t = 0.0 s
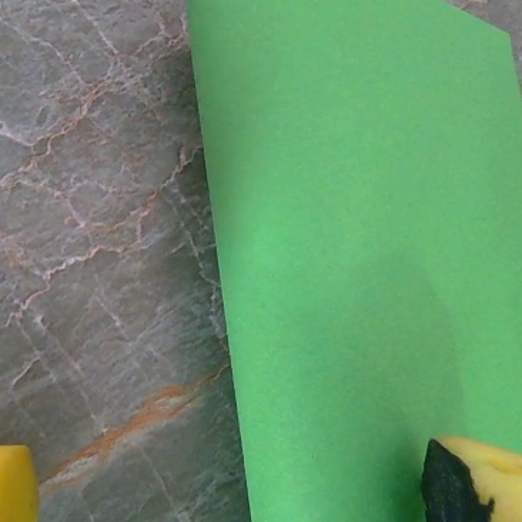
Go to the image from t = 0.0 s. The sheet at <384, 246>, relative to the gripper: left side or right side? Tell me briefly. Right, judging by the image.
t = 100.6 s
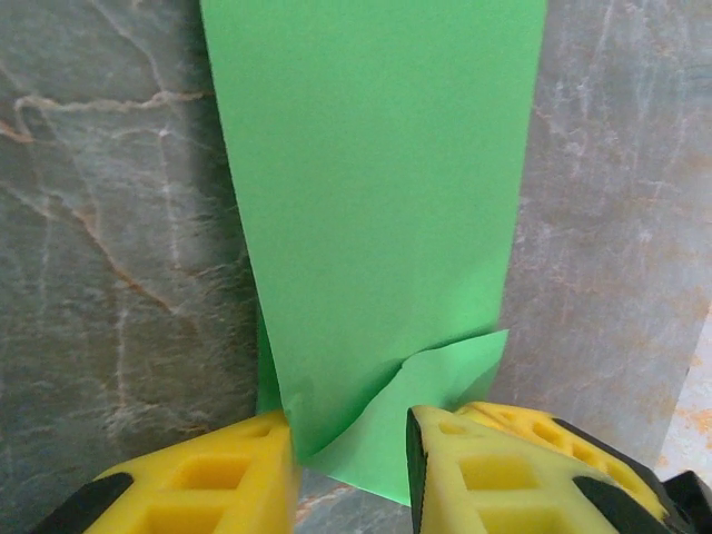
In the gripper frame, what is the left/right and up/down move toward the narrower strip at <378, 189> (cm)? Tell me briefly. 0 centimeters right and 4 centimeters up, roughly.
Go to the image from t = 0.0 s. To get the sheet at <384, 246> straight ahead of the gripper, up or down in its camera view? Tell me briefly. Up.
